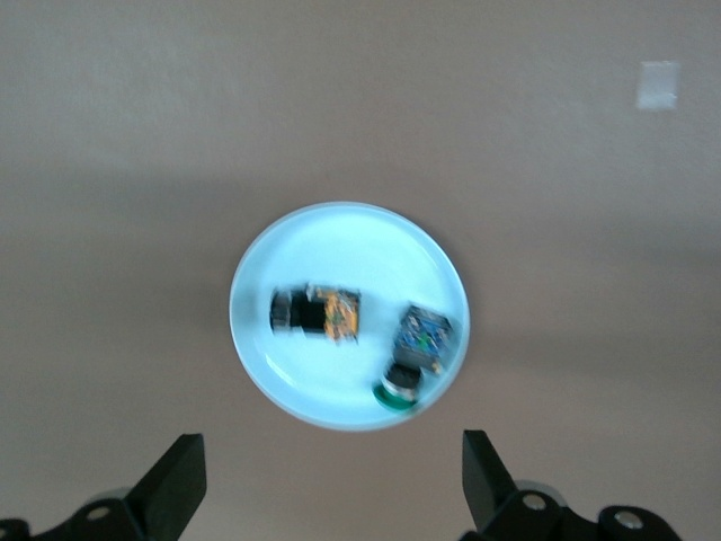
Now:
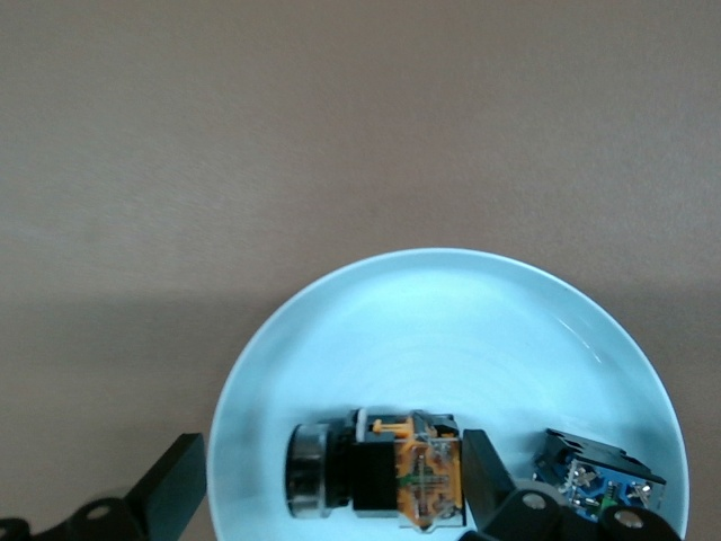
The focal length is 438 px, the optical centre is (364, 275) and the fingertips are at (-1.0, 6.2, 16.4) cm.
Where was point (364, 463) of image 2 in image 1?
[310, 310]
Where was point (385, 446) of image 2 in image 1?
[322, 304]
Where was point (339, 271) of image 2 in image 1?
[303, 210]
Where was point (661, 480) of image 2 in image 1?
[450, 329]
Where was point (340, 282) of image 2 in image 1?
[304, 216]
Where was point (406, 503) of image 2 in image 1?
[329, 330]
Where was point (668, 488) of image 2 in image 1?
[458, 335]
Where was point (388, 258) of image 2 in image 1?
[330, 206]
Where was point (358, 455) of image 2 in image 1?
[308, 307]
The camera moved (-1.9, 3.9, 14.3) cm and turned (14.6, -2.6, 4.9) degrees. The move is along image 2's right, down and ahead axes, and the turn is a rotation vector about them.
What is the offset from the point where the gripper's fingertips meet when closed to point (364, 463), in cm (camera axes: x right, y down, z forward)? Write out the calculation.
Same point in image 1: (310, 310)
Lens distortion: small
With the camera's turn undone = (310, 310) rotated by (-14.6, 2.6, -4.9) degrees = (336, 431)
Shift in y = 431 - 463 = -32 px
Pixels from centre = 431 - 275 = 156 px
Depth = (focal length · move down - pixels from centre · move ahead) / shift = (438 · 3.9 - 156 · 14.3) / (-32) = (1708.2 - 2230.8) / (-32) = -522.6 / (-32) = 16.3 cm
Right of the camera = (x - centre x) · depth / focal length = (364 - 364) · 16.3 / 438 = 0.0 cm
Down from the camera = (y - centre y) · depth / focal length = (463 - 275) · 16.3 / 438 = 7.0 cm
Offset = (right, down, depth) - fingertips = (0.0, 7.0, 16.3) - (-1.0, 6.2, 16.4) = (1.0, 0.8, -0.1) cm
Between the fingers? yes
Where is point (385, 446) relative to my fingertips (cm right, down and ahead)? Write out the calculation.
Same point in image 1: (322, 304)
Lens distortion: small
With the camera's turn undone = (322, 304) rotated by (-14.6, 2.6, -4.9) degrees = (348, 423)
Shift in x = 348 - 385 = -37 px
Pixels from centre = 348 - 364 = -16 px
Depth = (focal length · move right - pixels from centre · move ahead) / shift = (438 · (-1.9) - (-16) · 14.3) / (-37) = (-832.2 - (-228.8)) / (-37) = -603.4 / (-37) = 16.3 cm
Right of the camera = (x - centre x) · depth / focal length = (385 - 364) · 16.3 / 438 = 0.8 cm
Down from the camera = (y - centre y) · depth / focal length = (446 - 275) · 16.3 / 438 = 6.4 cm
Offset = (right, down, depth) - fingertips = (0.8, 6.4, 16.3) - (-1.0, 6.2, 16.4) = (1.8, 0.2, -0.1) cm
Between the fingers? yes
